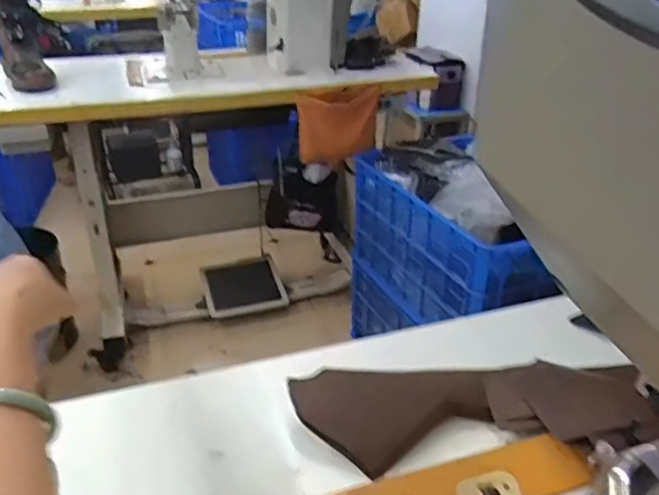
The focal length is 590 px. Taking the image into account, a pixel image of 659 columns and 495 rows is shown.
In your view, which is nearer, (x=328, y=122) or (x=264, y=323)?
(x=328, y=122)

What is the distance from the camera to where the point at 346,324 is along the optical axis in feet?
5.741

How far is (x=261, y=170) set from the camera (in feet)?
6.186

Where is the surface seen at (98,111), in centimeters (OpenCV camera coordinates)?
(-53.4, -31.4, 134.6)

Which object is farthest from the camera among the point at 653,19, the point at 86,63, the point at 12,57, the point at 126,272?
the point at 126,272

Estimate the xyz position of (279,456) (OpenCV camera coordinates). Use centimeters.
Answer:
(-4.2, 17.5, 49.4)

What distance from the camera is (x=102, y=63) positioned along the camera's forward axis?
159.2 centimetres

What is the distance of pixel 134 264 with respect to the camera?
2108 millimetres

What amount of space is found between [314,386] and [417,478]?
12.9cm

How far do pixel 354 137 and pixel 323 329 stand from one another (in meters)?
0.586

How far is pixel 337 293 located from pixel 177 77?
823 mm

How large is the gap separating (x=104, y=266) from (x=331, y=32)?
88.7cm

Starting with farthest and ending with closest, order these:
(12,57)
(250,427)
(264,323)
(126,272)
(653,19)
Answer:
(126,272)
(264,323)
(12,57)
(250,427)
(653,19)

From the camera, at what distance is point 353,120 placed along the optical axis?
1487mm

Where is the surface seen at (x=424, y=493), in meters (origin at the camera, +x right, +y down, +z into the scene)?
(0.068, 0.177, 0.427)

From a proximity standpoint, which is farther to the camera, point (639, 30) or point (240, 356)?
point (240, 356)

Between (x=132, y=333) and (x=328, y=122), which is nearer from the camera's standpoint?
(x=328, y=122)

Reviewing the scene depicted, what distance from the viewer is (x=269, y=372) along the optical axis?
58.5cm

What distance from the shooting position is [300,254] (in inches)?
82.87

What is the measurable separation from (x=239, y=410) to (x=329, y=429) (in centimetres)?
9.0

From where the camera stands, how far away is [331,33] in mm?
1578

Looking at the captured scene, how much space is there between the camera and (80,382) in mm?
1612

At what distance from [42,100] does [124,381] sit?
77.9 centimetres
